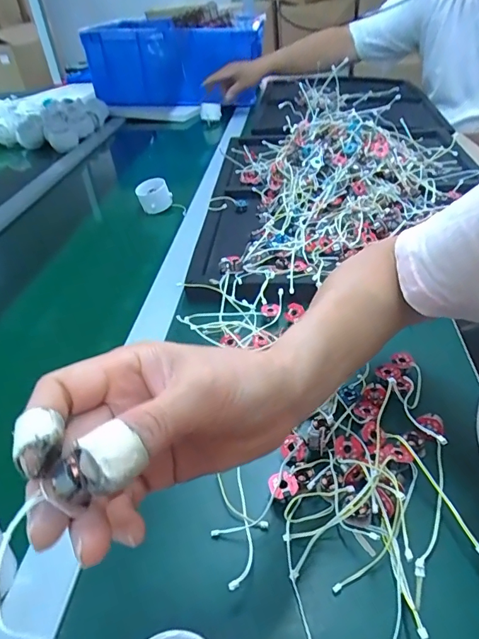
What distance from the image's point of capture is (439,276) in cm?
28.5

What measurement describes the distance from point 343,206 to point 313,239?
0.341ft

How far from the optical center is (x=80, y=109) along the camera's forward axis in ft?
3.870

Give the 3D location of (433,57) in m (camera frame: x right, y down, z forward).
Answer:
(0.468, -0.633, 1.070)

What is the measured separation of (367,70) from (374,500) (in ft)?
3.984

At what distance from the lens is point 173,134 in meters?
1.209

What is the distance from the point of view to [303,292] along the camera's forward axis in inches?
18.88

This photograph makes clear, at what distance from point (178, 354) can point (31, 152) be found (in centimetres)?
114.1

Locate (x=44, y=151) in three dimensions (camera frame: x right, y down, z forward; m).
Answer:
(-0.489, -0.422, 1.117)

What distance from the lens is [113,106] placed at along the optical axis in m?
1.226

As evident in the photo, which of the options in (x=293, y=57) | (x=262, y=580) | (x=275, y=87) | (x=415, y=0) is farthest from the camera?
(x=275, y=87)

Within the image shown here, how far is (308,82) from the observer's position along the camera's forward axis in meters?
1.141

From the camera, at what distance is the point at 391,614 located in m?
0.248

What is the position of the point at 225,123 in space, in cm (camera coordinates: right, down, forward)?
(-3.5, -51.4, 116.4)

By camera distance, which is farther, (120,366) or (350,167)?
(350,167)

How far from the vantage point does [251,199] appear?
2.231 feet

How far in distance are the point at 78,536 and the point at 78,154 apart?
3.489 ft

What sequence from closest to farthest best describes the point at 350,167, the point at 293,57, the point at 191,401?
the point at 191,401 < the point at 350,167 < the point at 293,57

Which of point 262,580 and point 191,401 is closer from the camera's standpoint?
point 191,401

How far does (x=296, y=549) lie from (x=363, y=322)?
153 mm

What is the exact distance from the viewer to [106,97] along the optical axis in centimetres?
121.2

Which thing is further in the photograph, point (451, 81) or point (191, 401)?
point (451, 81)

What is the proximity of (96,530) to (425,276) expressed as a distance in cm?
24.8
